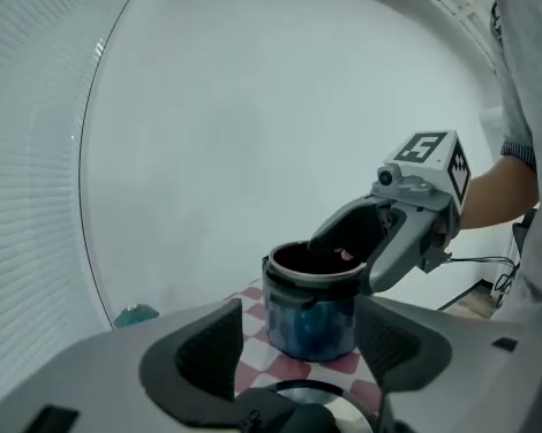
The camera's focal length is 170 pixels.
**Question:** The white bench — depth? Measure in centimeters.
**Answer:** I don't see the white bench anywhere in the frame.

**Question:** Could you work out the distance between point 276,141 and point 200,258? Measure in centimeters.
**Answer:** 59.2 cm.

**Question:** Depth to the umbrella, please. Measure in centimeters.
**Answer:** I'd need a view that shows the umbrella, and this one doesn't.

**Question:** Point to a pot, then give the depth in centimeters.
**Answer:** 313,310, 28.1 cm

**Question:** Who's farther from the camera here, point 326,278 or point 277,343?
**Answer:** Point 277,343.

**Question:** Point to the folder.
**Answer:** The camera can't see the folder from here.

